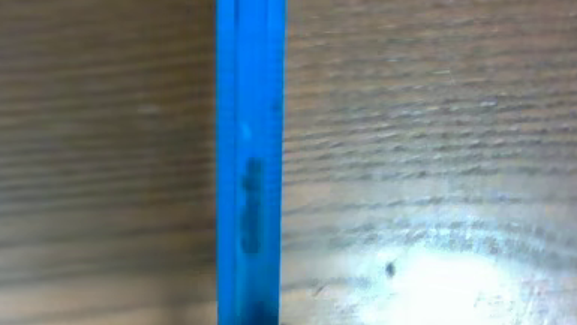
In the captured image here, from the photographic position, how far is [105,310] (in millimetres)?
107

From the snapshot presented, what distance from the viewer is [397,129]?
4.07 inches

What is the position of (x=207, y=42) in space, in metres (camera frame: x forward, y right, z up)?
(0.093, -0.016, 0.023)

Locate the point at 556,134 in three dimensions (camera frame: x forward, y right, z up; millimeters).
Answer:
(108, 55, 6)

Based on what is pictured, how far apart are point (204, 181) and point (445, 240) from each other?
5.5cm

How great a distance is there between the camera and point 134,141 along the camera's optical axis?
0.317ft

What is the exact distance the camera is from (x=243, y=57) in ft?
0.222

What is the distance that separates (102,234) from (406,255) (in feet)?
0.222

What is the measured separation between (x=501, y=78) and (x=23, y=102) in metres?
0.095

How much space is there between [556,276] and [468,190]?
1.25 inches

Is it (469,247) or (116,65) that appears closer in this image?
(116,65)

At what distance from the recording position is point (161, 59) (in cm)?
9.3

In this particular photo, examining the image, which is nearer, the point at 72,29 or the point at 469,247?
the point at 72,29

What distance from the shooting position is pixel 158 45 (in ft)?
0.302

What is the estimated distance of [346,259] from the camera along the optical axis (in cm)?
11.0

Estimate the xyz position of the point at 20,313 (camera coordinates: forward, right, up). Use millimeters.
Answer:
(104, -62, -35)

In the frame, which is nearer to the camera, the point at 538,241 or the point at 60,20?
the point at 60,20

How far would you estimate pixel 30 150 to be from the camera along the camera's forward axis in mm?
94

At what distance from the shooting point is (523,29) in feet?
0.331
